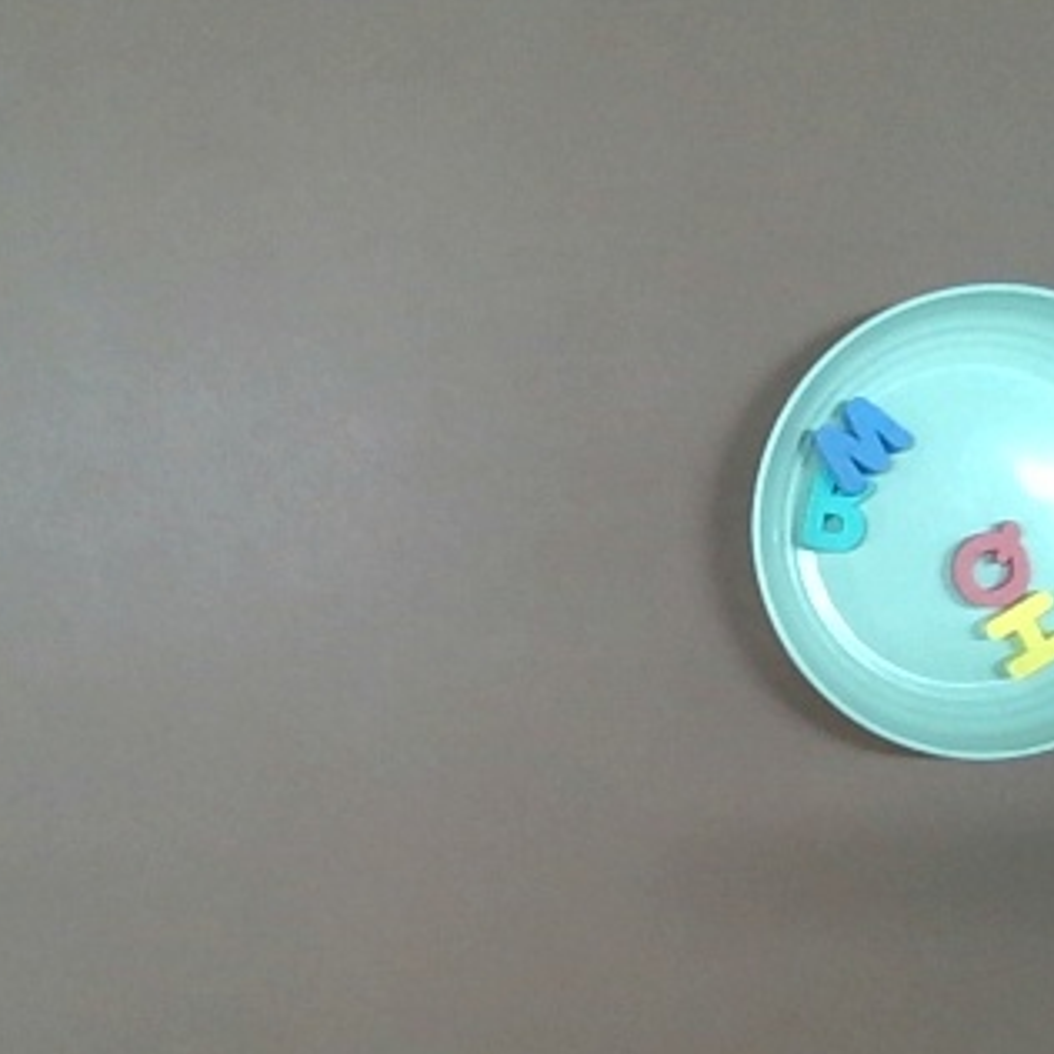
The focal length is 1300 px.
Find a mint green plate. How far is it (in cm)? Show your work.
Pixel: (1048, 421)
Endpoints: (990, 285), (990, 758)
Size in pixels = 758 - 285 = 473 px
Real size ~ 20.0 cm
Depth = focal length * real size / size in pixels = 1300 * 20.0 / 473 = 55.0 cm
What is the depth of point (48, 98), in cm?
56.4
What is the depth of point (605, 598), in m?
0.576
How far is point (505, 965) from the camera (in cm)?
59.2
